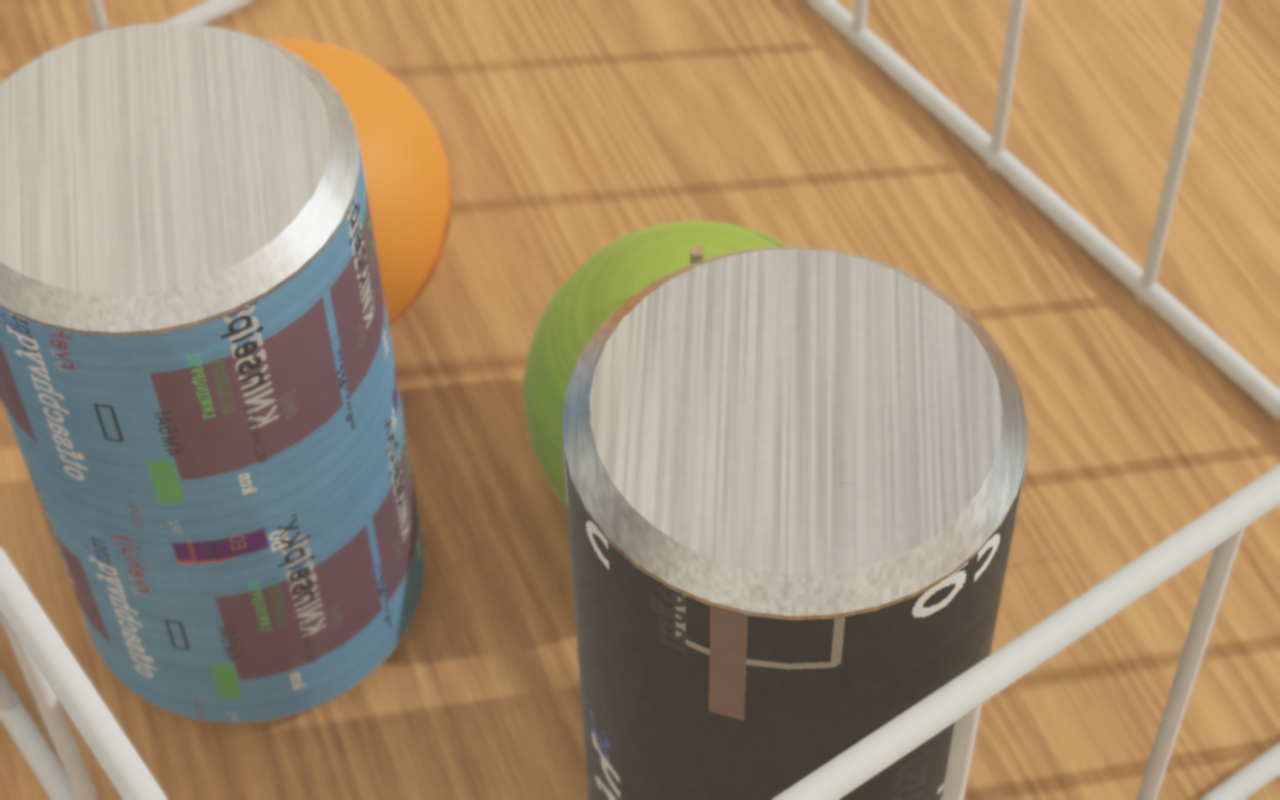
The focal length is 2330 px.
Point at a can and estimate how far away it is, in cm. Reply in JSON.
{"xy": [783, 521], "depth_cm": 31.5}
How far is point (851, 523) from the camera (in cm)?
31.5
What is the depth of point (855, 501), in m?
0.32
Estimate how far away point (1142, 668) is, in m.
0.44
